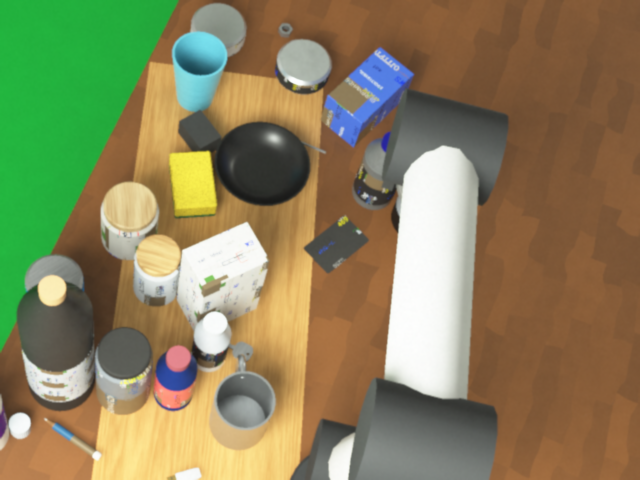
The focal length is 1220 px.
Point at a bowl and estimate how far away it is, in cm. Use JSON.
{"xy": [262, 163], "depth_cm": 182.2}
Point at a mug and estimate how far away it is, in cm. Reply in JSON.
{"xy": [241, 408], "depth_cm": 165.2}
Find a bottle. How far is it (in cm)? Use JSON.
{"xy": [211, 342], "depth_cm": 158.8}
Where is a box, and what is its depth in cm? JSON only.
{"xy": [366, 97], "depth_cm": 182.0}
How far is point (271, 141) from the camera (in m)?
1.833
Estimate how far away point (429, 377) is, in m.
1.055
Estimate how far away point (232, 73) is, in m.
1.887
